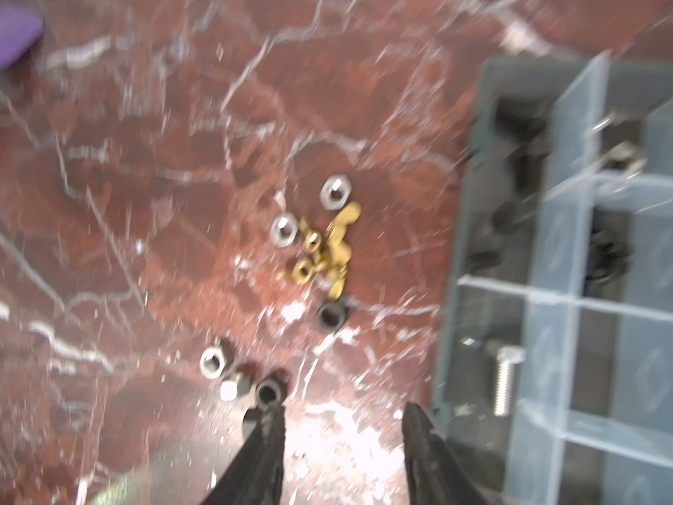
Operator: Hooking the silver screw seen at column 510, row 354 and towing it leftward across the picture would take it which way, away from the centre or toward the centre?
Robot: toward the centre
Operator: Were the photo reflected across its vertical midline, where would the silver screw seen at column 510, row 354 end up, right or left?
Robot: left
